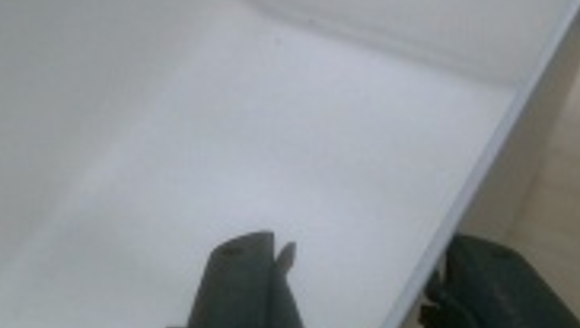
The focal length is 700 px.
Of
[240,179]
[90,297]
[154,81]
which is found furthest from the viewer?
[154,81]

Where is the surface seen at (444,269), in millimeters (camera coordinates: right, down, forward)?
(22, 15, 98)

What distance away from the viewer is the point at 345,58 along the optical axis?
322mm

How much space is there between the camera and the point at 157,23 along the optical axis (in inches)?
12.47

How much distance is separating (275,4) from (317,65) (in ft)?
0.133

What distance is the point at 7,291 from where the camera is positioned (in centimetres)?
26.3

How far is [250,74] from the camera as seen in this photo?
32.1cm

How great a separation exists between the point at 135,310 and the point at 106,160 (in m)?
0.072

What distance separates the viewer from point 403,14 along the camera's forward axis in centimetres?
31.1

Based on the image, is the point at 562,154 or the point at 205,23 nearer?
the point at 562,154

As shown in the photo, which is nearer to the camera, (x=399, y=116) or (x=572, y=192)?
(x=572, y=192)

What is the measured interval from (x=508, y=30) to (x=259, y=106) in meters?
0.108

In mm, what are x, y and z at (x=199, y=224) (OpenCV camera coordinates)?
(-36, 24, 275)

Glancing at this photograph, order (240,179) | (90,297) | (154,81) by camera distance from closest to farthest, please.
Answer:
1. (90,297)
2. (240,179)
3. (154,81)

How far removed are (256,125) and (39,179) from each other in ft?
0.302

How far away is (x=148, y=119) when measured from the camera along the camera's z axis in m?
0.308

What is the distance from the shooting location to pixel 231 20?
0.342 m

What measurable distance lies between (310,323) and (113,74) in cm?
13.7

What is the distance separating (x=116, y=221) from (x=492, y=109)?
0.537 ft

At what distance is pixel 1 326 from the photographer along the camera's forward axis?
0.254 m

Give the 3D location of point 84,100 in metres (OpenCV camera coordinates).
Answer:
(-0.085, -0.026, 0.292)

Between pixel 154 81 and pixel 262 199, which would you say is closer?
pixel 262 199

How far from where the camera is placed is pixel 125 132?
0.303 metres
